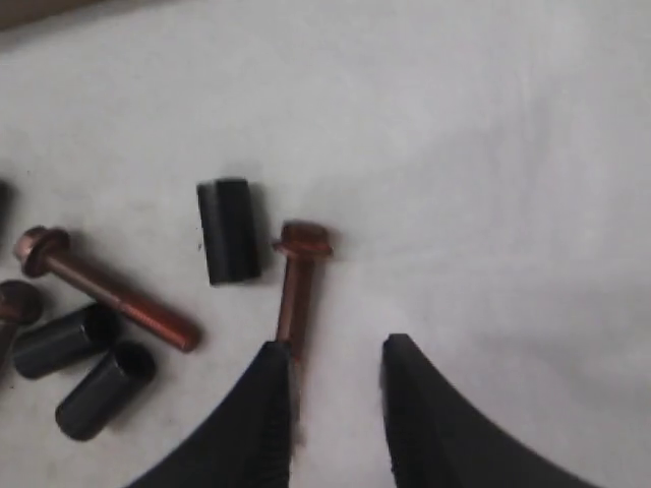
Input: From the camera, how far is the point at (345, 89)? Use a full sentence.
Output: Looking through the camera, the point at (345, 89) is about 17.9 centimetres away.
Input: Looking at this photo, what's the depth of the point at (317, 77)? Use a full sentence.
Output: The distance between the lens and the point at (317, 77) is 18.2 centimetres.
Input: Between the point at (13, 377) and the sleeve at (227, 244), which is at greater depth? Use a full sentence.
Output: Given the point at (13, 377) and the sleeve at (227, 244), the farther one from the lens is the point at (13, 377).
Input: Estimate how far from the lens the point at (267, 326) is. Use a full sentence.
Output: The camera sees the point at (267, 326) at a depth of 18.3 centimetres.
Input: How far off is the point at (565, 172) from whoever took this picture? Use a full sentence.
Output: The distance between the lens and the point at (565, 172) is 15.9 centimetres.
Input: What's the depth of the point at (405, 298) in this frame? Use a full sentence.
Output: The point at (405, 298) sits 16.9 centimetres from the camera.
